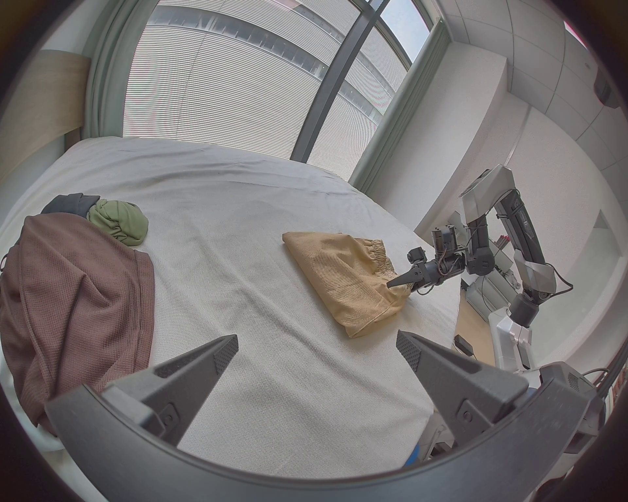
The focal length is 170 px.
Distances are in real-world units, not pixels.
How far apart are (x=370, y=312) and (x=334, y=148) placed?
5.513ft

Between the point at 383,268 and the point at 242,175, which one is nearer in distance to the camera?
the point at 383,268

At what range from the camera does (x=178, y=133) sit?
75.1 cm

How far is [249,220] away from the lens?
0.385 m

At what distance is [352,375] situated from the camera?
206 mm

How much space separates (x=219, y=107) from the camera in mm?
809

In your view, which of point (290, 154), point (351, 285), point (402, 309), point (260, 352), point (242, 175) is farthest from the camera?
point (290, 154)

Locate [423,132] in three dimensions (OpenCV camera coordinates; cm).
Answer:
(127.7, -138.2, 150.0)

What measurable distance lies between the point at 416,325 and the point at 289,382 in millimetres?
322

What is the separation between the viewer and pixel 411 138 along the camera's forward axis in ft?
5.285

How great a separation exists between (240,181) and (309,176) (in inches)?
22.71

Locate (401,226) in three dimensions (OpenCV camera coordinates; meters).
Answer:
(0.567, -0.159, 1.018)

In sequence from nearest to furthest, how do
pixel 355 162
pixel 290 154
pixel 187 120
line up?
pixel 187 120 → pixel 290 154 → pixel 355 162

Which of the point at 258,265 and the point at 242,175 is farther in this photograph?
the point at 242,175

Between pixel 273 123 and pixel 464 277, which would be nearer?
pixel 273 123

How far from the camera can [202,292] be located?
0.213 metres

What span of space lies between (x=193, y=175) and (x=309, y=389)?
2.002 feet

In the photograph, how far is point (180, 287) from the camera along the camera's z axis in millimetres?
200

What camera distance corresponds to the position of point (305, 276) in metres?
0.330

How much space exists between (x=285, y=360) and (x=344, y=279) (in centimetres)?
16.4

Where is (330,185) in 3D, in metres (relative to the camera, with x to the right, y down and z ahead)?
(0.105, -0.426, 1.048)

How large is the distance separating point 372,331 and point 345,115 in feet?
5.765

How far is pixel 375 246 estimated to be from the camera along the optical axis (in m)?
0.416
